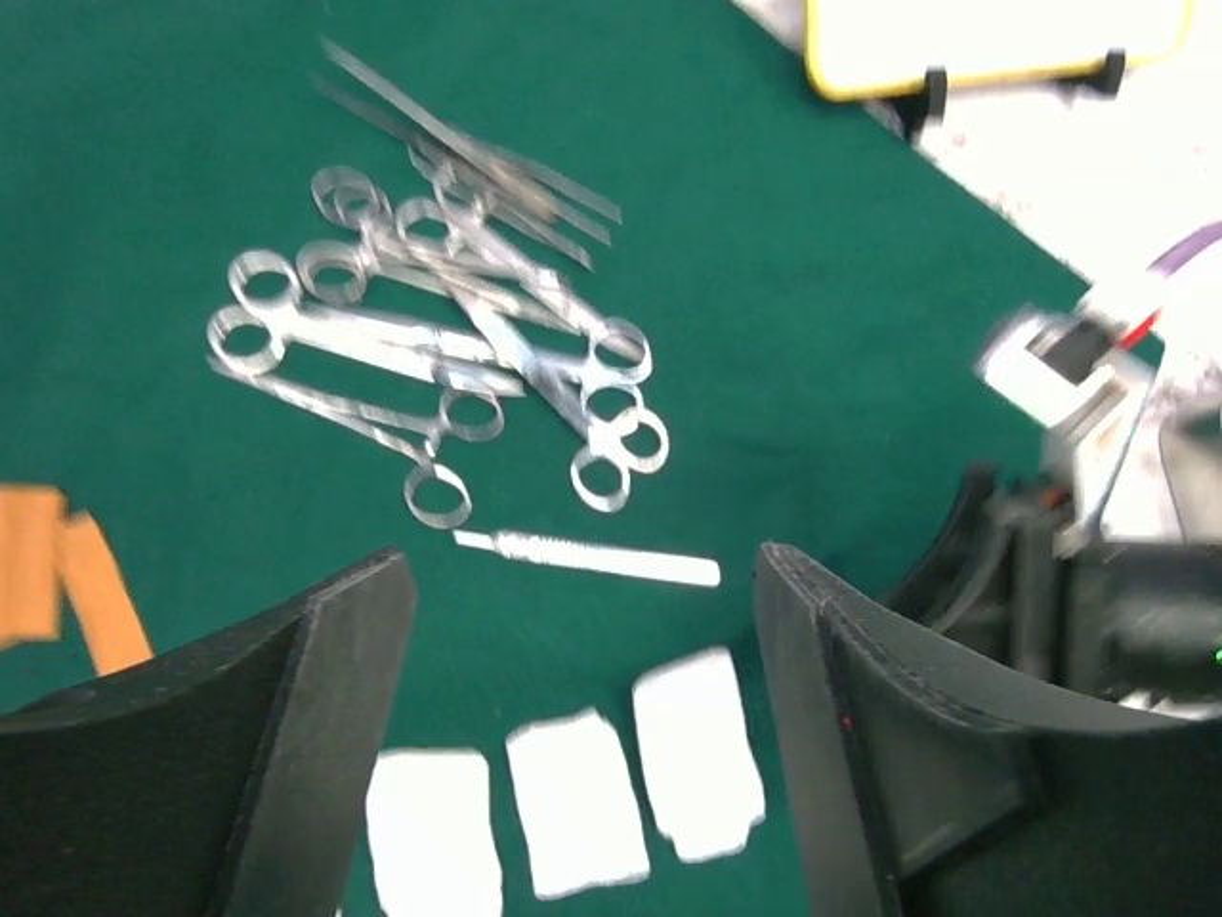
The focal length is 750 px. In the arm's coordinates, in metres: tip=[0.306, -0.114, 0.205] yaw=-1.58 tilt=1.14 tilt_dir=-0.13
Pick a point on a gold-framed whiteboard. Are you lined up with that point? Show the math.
Gold-framed whiteboard: pixel (871, 48)
Spot straight below the gripper: (487, 615)
Offset right in the image ~ 0.194 m
Offset up in the image ~ 0.305 m
Image right, in the arm's axes = (cos(yaw), sin(yaw)) = (cos(-1.58), sin(-1.58)) = (-0.009, -1.000)
Image up, in the arm's axes = (-sin(yaw), cos(yaw)) = (1.000, -0.009)
Move = offset right * image right + offset up * image up = 0.194 * (-0.009, -1.000) + 0.305 * (1.000, -0.009) = (0.303, -0.197) m
Target = tip + move = (0.306, -0.114) + (0.303, -0.197) = (0.609, -0.311) m
Length of the move = sqrt(0.303**2 + (-0.197)**2) = 0.361 m
Lined up (within 0.02 m)? 0.361 >= 0.02, so no
